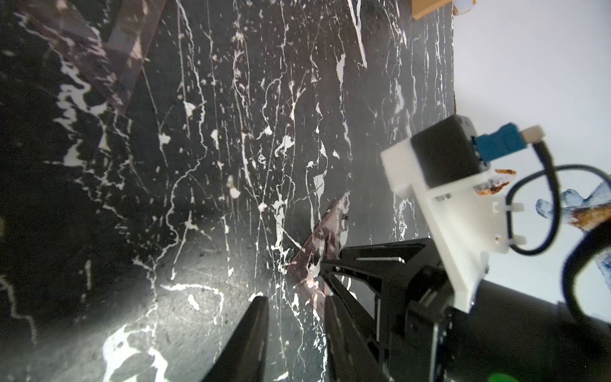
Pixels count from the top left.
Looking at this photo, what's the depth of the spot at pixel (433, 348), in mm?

109 millimetres

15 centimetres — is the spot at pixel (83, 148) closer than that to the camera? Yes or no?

Yes

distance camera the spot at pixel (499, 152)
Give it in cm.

10.6 centimetres

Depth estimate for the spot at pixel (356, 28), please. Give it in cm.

22.2 centimetres

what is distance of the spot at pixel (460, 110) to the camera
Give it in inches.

18.6 inches

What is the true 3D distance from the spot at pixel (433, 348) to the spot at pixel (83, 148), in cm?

18.9 centimetres

